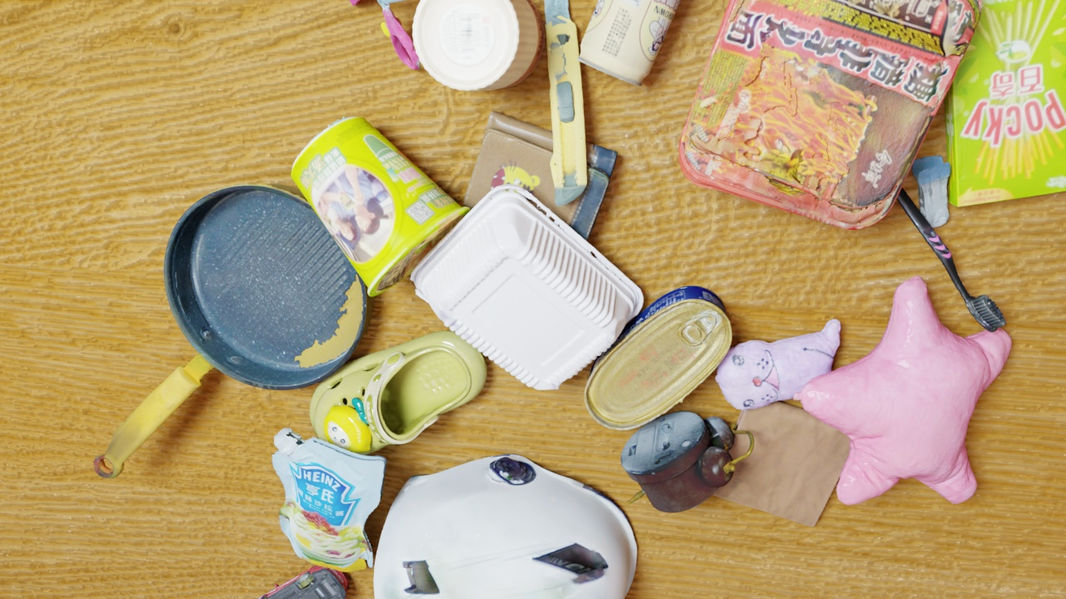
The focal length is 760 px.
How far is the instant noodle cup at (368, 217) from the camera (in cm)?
64.4
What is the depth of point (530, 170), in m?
0.63
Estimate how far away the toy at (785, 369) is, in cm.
66.0
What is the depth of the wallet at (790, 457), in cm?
69.9
